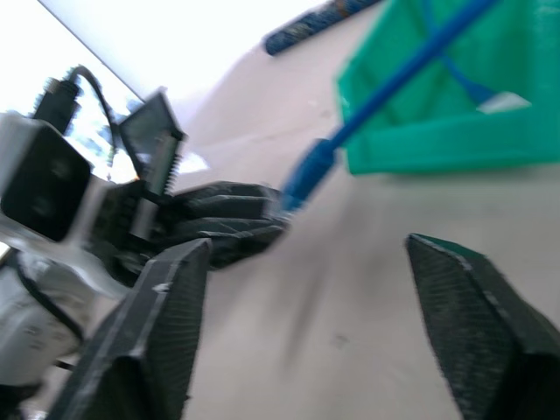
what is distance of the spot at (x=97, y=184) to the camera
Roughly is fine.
174 millimetres

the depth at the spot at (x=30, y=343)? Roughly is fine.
237 millimetres

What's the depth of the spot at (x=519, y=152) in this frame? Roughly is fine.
168 millimetres

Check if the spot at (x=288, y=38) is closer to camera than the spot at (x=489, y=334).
No

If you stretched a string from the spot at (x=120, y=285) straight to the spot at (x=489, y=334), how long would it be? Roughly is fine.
155 millimetres

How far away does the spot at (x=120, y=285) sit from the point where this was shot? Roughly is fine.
167 millimetres

